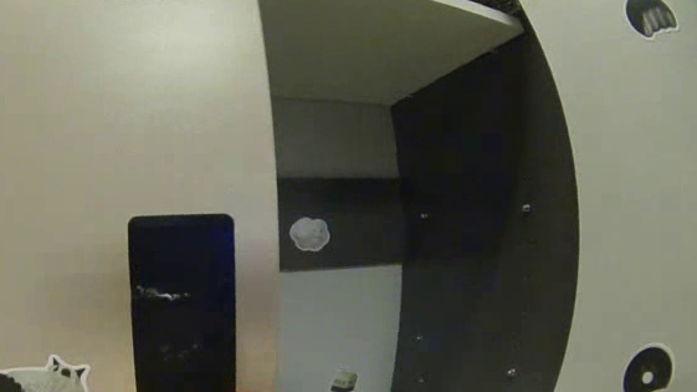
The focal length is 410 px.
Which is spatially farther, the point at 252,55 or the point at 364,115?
the point at 364,115

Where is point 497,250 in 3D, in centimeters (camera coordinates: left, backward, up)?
(-14.6, -35.7, -5.2)

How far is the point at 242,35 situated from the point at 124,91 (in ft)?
0.19

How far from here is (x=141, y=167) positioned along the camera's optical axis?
12.9 cm

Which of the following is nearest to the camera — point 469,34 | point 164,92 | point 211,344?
point 211,344

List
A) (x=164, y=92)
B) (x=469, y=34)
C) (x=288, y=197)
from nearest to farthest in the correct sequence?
(x=164, y=92), (x=469, y=34), (x=288, y=197)

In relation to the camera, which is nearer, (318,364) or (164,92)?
(164,92)

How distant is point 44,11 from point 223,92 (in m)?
0.09

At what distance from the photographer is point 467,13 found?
0.902ft

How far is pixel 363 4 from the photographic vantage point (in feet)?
0.85

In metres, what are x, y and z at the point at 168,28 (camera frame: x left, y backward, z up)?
(0.067, -0.140, 0.082)

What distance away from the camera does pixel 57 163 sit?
115 mm

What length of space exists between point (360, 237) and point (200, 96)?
37.0cm

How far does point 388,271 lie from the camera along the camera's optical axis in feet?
1.67

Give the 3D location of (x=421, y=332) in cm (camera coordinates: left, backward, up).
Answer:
(-10.3, -46.5, -18.2)

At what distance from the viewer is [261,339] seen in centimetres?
13.8

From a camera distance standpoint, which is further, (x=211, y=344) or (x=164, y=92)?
(x=164, y=92)

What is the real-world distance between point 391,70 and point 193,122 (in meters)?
0.30

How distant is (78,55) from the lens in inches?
4.84

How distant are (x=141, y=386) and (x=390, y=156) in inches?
17.96

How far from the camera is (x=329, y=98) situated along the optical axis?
472 millimetres

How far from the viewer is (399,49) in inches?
13.53

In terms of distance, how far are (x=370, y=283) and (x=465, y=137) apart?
23.2 cm
